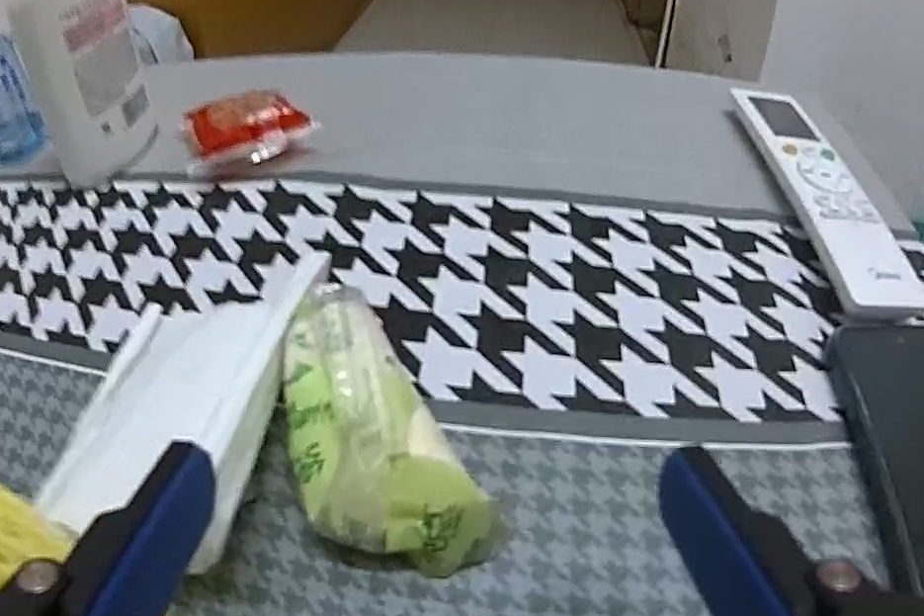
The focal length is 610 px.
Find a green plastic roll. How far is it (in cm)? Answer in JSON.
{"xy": [380, 450], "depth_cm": 14.9}
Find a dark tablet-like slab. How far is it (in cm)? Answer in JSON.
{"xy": [918, 429], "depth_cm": 16.5}
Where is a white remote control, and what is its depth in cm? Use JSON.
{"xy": [826, 197], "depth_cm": 25.0}
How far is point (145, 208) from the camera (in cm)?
29.1
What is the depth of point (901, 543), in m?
0.137
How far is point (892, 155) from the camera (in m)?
1.083
